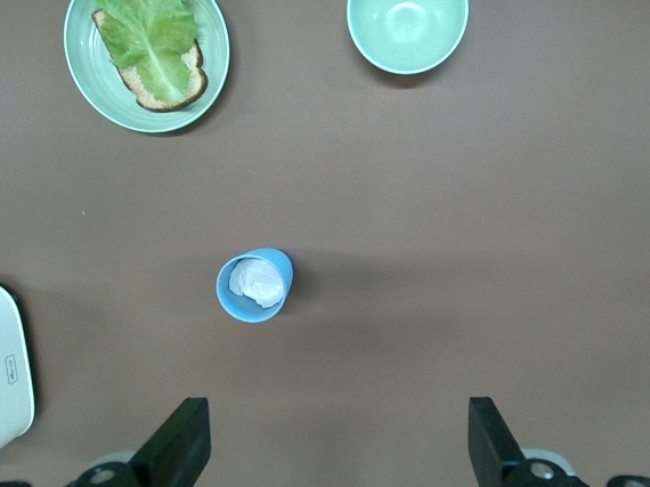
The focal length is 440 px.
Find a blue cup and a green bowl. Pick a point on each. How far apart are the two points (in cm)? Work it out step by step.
Blue cup: pixel (242, 307), depth ≈ 52.4 cm
Green bowl: pixel (406, 7), depth ≈ 52.6 cm
Difference across the image ≈ 40.8 cm
Depth difference = 52.6 - 52.4 = 0.2 cm
Distance = sqrt(difference across the image^2 + depth difference^2) = sqrt(40.8^2 + 0.2^2) = 40.8 cm
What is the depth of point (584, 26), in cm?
53.8
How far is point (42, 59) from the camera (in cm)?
55.4
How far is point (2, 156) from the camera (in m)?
0.58
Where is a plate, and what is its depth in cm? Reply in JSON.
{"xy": [97, 79], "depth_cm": 54.5}
